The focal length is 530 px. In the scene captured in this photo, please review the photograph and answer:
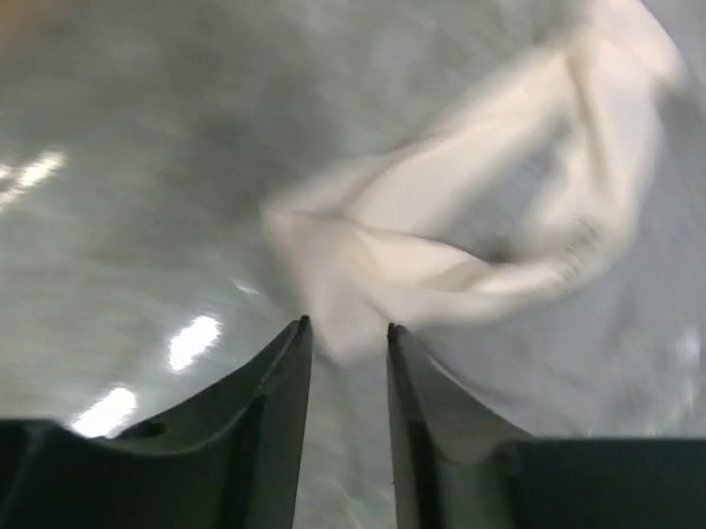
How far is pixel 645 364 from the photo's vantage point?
1.207 feet

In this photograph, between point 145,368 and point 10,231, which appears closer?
point 10,231

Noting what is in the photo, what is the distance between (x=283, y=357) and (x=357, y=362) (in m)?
0.164

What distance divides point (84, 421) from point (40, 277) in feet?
0.210

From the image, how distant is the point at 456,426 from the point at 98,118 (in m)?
0.188

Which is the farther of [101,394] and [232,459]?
[101,394]

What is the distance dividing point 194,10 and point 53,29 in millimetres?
51

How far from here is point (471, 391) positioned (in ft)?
1.008

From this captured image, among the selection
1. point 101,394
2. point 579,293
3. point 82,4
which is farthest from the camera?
point 579,293

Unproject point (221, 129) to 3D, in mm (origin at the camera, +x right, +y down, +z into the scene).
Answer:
(-55, -56, 224)

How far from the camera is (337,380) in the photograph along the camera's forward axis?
270 mm

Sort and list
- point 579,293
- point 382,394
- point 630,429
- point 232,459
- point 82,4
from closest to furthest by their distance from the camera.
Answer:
point 232,459
point 82,4
point 382,394
point 579,293
point 630,429

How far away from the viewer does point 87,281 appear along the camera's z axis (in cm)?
21.5

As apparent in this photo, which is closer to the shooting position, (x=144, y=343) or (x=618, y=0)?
(x=144, y=343)

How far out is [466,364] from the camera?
0.302 metres

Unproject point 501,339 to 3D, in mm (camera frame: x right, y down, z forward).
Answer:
(87, 44, 308)

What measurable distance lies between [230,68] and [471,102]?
0.121 metres

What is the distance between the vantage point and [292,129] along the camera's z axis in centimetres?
23.6

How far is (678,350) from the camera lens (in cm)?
38.0

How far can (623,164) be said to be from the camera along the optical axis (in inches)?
12.62

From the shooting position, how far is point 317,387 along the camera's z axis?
0.266 meters

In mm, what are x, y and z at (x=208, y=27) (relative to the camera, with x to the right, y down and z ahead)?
(-58, -95, 214)

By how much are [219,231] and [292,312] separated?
0.170 feet
